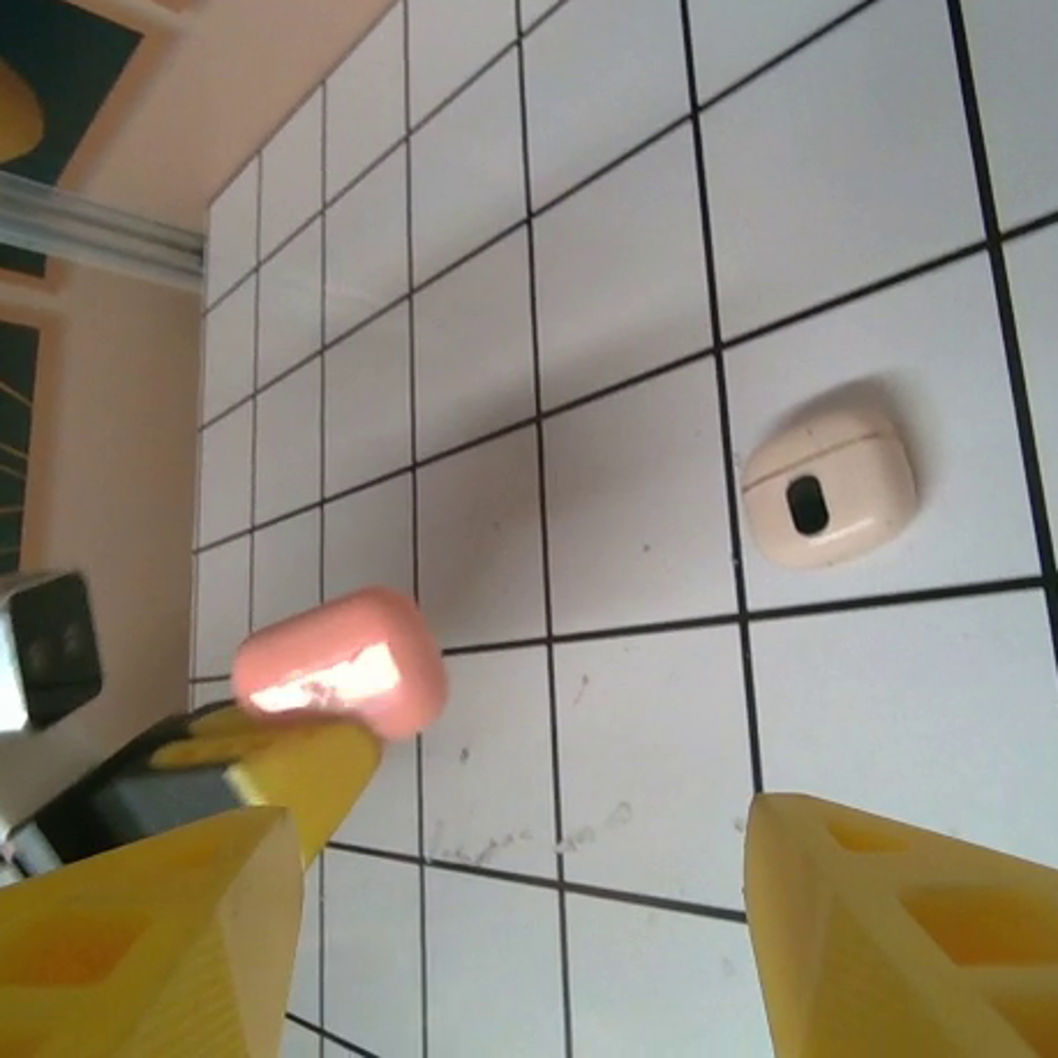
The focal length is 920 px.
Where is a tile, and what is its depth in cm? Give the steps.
Position in the image: (839, 158)
Edges: (710, 203), (959, 104)
Span in the image = √((959 - 710)² + (203 - 104)²) = 268 px
Real span ≈ 9.2 cm
Distance = focal length · real span / span in the image = 920 · 9.2 / 268 = 31.6 cm
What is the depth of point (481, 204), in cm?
46.8
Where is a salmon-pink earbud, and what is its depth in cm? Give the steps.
Position in the image: (356, 654)
Edges: (250, 637), (443, 675)
Span in the image = √((443 - 250)² + (675 - 637)²) = 197 px
Real span ≈ 5.8 cm
Distance = focal length · real span / span in the image = 920 · 5.8 / 197 = 27.1 cm
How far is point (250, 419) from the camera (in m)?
0.662
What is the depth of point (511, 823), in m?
0.399
